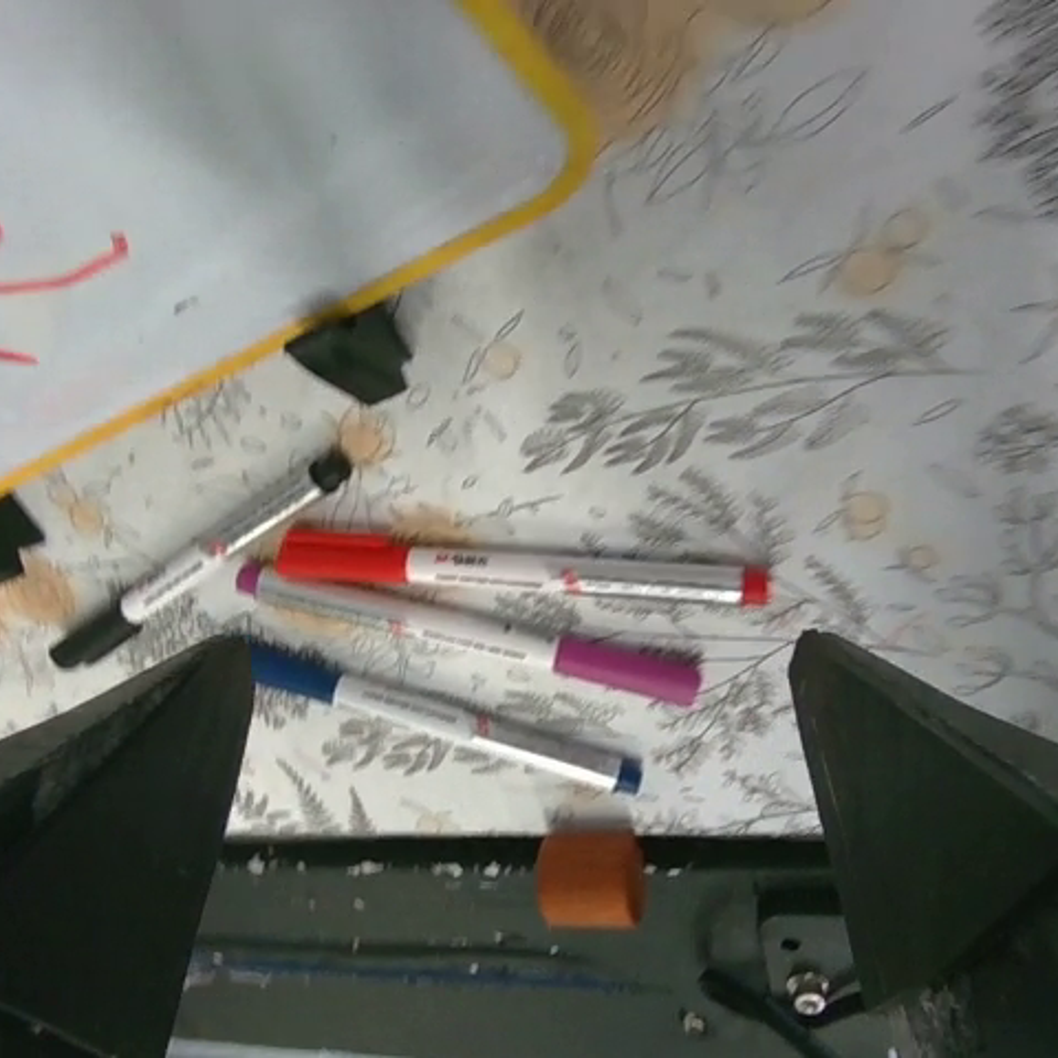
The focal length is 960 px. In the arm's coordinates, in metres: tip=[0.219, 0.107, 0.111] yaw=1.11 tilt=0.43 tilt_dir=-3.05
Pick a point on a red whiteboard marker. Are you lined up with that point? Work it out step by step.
Red whiteboard marker: pixel (325, 556)
Spot straight below the gripper: (623, 405)
Error right in the picture ≈ -0.084 m
Error up in the picture ≈ -0.051 m
Picture right, in the arm's axes = (cos(yaw), sin(yaw)) = (cos(1.11), sin(1.11)) = (0.445, 0.896)
Picture up, in the arm's axes = (-sin(yaw), cos(yaw)) = (-0.896, 0.445)
Move = error right * picture right + error up * picture up = -0.084 * (0.445, 0.896) + (-0.051) * (-0.896, 0.445) = (0.008, -0.098) m
New position = tip + move = (0.219, 0.107) + (0.008, -0.098) = (0.227, 0.009) m
Length of the move = sqrt(0.008^2 + (-0.098)^2) = 0.098 m
Lined up (within 0.02 m)? 0.098 >= 0.02, so no
